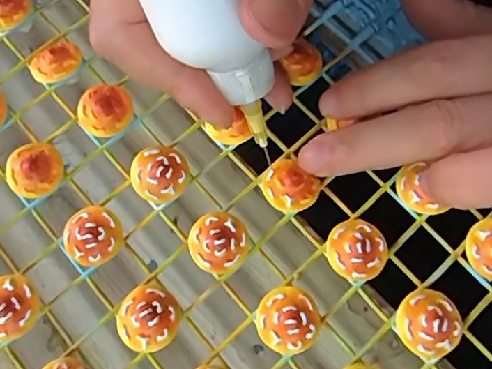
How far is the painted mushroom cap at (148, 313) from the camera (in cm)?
16.1
